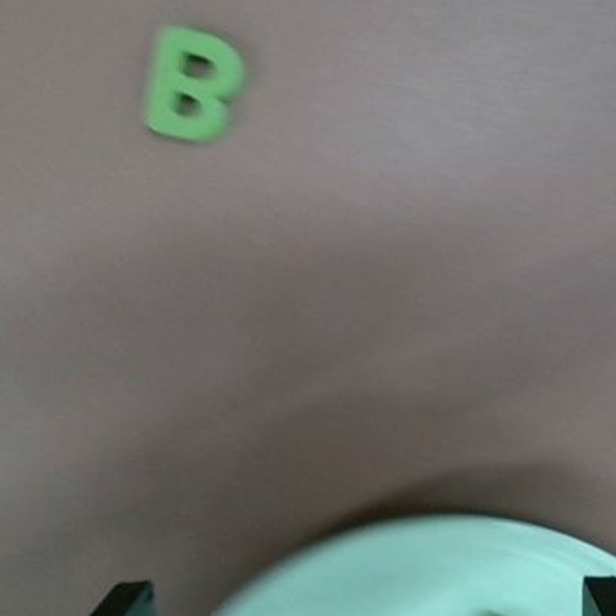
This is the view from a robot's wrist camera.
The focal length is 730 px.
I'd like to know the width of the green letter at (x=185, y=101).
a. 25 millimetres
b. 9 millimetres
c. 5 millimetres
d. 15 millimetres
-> a
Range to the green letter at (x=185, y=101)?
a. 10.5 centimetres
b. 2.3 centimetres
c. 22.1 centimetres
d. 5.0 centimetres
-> c
